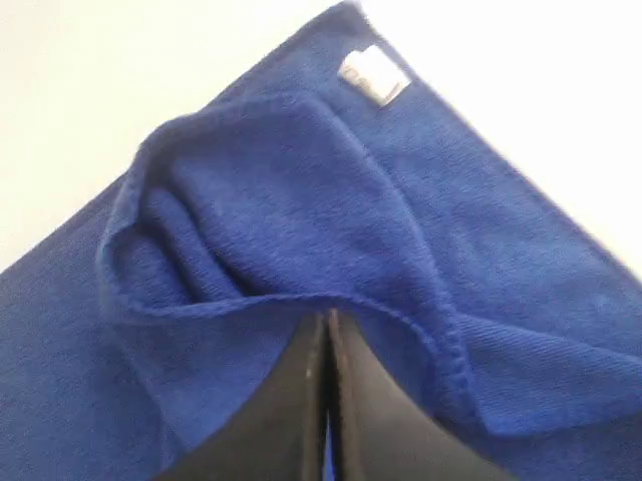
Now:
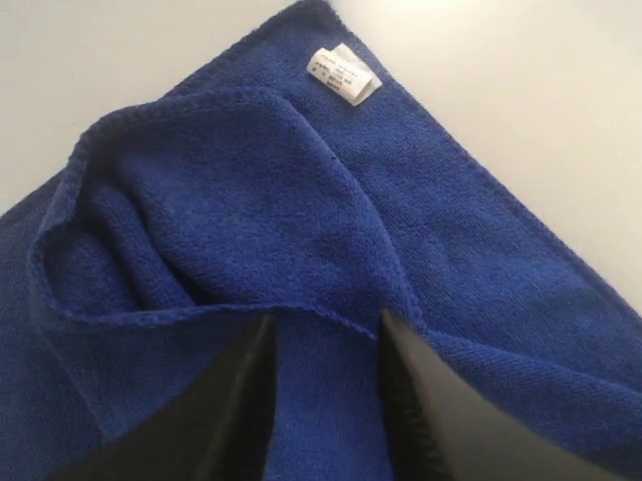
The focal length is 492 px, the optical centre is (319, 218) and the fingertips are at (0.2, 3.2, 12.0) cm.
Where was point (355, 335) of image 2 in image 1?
[389, 319]
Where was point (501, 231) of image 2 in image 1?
[522, 219]
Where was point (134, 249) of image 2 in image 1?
[188, 248]
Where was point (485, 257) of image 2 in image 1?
[507, 243]
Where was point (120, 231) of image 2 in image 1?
[175, 233]
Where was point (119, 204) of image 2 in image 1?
[173, 208]
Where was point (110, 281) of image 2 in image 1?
[168, 277]
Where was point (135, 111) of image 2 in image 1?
[186, 121]
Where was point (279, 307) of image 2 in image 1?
[320, 296]
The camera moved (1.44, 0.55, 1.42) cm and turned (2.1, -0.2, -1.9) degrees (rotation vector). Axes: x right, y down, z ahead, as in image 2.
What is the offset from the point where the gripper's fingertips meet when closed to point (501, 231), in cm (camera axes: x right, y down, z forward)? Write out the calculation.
In image 1: (522, 219)
Lens distortion: small
Without the rotation = (522, 219) rotated by (-2.1, 0.2, 1.9) degrees = (524, 244)
Parallax in x = 524 − 501 = 23 px
Pixels from centre = 524 − 319 = 205 px
Depth = (focal length × move right − pixels from centre × move ahead) ÷ parallax = (492 × 1.44 − 205 × 1.42) ÷ 23 = (708.48 − 291.1) ÷ 23 = 417.38 ÷ 23 = 18.1 cm
Right of the camera = (x − centre x) × depth ÷ focal length = (501 − 319) × 18.1 ÷ 492 = 6.7 cm
Down from the camera = (y − centre y) × depth ÷ focal length = (231 − 218) × 18.1 ÷ 492 = 0.5 cm
Offset = (right, down, depth) − fingertips = (6.7, 0.5, 18.1) − (0.2, 3.2, 12.0) = (6.5, -2.7, 6.1) cm
Between the fingers? no
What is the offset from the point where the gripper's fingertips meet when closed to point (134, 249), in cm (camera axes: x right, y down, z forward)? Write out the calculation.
In image 1: (188, 248)
Lens distortion: small
Without the rotation = (188, 248) rotated by (-2.1, 0.2, 1.9) degrees = (188, 262)
Parallax in x = 188 − 134 = 54 px
Pixels from centre = 188 − 319 = -131 px
Depth = (focal length × move right − pixels from centre × move ahead) ÷ parallax = (492 × 1.44 − (-131) × 1.42) ÷ 54 = (708.48 − (-186.02)) ÷ 54 = 894.5 ÷ 54 = 16.6 cm
Right of the camera = (x − centre x) × depth ÷ focal length = (134 − 319) × 16.6 ÷ 492 = -6.2 cm
Down from the camera = (y − centre y) × depth ÷ focal length = (249 − 218) × 16.6 ÷ 492 = 1.0 cm
Offset = (right, down, depth) − fingertips = (-6.2, 1.0, 16.6) − (0.2, 3.2, 12.0) = (-6.4, -2.2, 4.6) cm
Between the fingers? no
